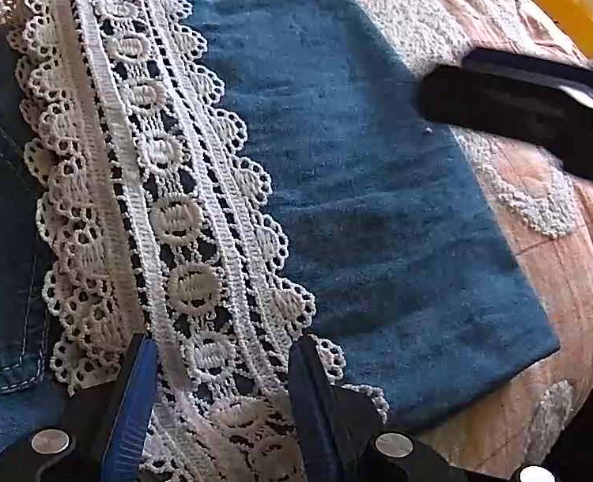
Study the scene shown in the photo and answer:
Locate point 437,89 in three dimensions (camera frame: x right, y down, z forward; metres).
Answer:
(0.041, -0.042, 0.129)

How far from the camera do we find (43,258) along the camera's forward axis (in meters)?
0.116

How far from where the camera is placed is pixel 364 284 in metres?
0.158

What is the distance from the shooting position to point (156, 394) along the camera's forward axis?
0.363 ft

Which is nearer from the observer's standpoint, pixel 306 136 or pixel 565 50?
pixel 306 136

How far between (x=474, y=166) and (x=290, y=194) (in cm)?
11.8

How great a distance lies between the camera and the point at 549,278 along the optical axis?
223 millimetres

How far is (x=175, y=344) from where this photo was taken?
117 mm

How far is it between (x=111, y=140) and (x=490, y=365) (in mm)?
137

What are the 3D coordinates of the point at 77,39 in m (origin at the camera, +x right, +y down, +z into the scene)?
(-0.067, -0.064, 0.132)

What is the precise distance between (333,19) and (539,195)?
0.477 ft

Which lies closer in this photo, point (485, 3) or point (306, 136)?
point (306, 136)

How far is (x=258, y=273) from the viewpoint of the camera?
136 mm

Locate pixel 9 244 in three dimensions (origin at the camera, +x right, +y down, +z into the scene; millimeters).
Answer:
(-76, 1, 113)

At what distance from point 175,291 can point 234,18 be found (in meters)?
0.134

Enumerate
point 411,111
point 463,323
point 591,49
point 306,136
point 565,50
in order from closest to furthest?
point 463,323
point 306,136
point 411,111
point 565,50
point 591,49

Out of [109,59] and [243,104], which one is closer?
[109,59]

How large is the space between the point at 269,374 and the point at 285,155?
0.080 meters

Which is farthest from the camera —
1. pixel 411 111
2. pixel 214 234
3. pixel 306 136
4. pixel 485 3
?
pixel 485 3

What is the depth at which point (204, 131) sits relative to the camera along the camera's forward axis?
14.6 centimetres

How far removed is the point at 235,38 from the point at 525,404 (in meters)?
0.202

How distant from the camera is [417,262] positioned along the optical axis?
17.3 cm

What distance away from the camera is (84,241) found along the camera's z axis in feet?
0.380
